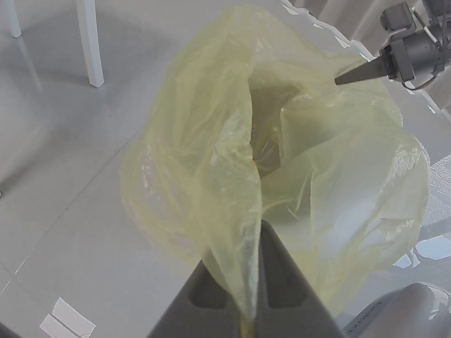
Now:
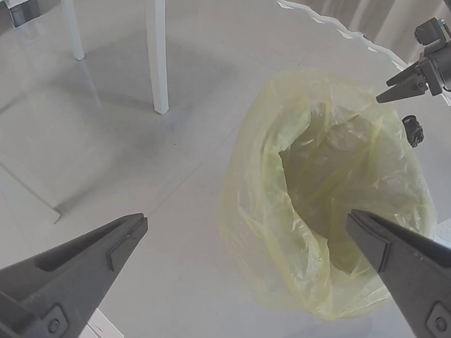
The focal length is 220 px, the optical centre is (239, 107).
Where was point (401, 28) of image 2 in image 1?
[347, 5]
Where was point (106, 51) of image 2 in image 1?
[44, 28]
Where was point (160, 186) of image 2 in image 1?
[96, 158]
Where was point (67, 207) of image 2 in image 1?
[7, 185]
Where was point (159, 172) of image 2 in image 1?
[95, 144]
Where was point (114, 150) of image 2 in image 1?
[50, 126]
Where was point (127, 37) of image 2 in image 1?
[65, 12]
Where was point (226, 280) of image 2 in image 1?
[164, 245]
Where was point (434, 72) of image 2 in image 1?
moved
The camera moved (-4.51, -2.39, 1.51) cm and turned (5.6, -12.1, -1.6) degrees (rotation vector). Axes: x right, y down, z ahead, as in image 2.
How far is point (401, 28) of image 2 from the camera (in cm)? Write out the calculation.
In image 1: (347, 5)
Lens distortion: too large to triangulate
Estimated depth ≈ 102.1 cm
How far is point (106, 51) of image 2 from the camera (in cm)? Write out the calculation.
In image 1: (44, 28)
Lens distortion: too large to triangulate
Estimated depth ≈ 66.8 cm
